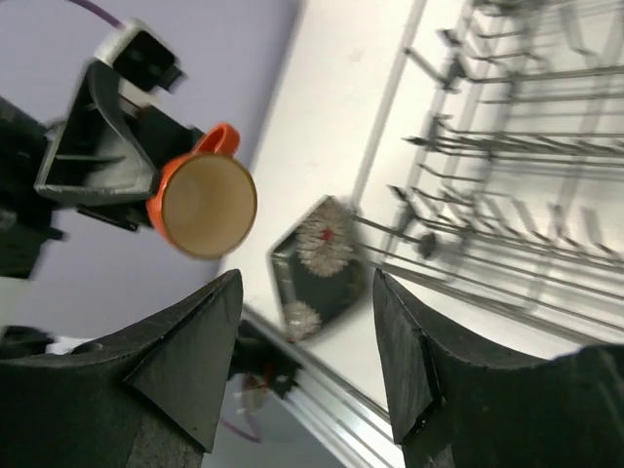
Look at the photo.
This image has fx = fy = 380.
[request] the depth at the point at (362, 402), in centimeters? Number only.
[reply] 53
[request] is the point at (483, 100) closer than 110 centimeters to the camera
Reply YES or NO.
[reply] YES.
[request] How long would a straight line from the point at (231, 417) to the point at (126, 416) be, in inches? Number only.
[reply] 30
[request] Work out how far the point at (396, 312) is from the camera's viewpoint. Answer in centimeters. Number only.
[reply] 10
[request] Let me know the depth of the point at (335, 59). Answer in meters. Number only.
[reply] 0.76
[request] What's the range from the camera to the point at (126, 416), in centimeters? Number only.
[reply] 6
